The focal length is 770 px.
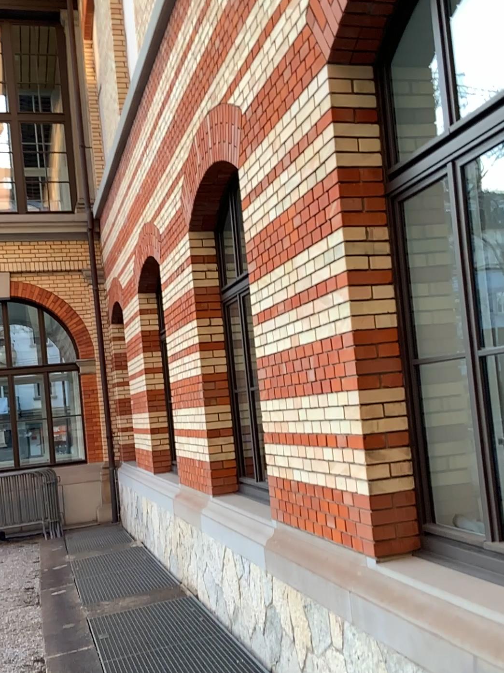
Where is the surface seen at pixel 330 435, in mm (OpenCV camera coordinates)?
(401, 504, 3880)

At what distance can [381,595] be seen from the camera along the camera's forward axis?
10.8 feet

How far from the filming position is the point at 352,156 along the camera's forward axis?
12.2 feet

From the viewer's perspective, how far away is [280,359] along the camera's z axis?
456cm

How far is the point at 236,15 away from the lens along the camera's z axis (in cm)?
477

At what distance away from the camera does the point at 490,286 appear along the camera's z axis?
306cm

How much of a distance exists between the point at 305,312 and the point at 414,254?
678 millimetres

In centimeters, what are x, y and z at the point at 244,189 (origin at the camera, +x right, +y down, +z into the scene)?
(-5, -94, 497)

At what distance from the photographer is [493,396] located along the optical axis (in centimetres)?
306

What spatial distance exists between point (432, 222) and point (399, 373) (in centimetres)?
77

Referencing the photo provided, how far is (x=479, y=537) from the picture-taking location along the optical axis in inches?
124

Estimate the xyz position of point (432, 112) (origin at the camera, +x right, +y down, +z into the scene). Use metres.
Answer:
(0.84, -1.04, 3.63)

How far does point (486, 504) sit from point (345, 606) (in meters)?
0.96

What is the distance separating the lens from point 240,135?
488 cm

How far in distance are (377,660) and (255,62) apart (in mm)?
3340

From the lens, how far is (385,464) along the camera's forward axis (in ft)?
11.7
